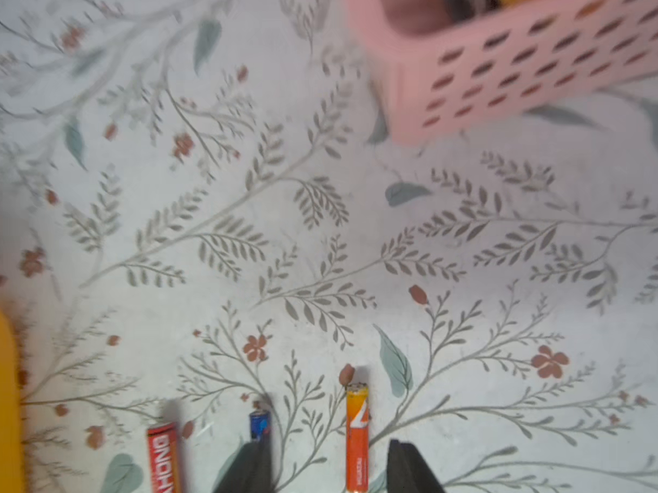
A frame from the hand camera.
Query: From the wrist camera view, how far is the orange battery at (357,440) from the fingertips, in cm?
Result: 7.4
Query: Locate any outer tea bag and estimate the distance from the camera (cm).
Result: no outer tea bag visible
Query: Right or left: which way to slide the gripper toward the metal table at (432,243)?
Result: metal table not visible
